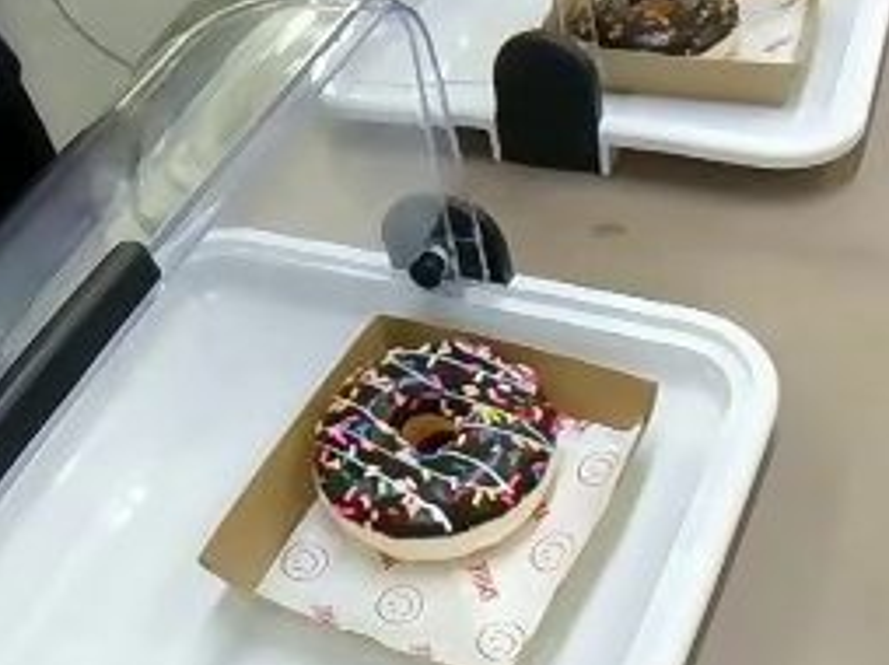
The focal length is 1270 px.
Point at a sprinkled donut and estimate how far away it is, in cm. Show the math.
Pixel: (432, 463)
Edge pixels: (316, 449), (551, 449)
Apparent size = 551 - 316 = 235 px
True size ~ 8.9 cm
Depth = focal length * true size / apparent size = 1270 * 8.9 / 235 = 48.1 cm
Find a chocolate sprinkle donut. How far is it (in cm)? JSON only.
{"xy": [649, 5], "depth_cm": 66.2}
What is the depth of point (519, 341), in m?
0.53
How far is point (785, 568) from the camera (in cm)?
45.6
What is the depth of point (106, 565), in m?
0.51
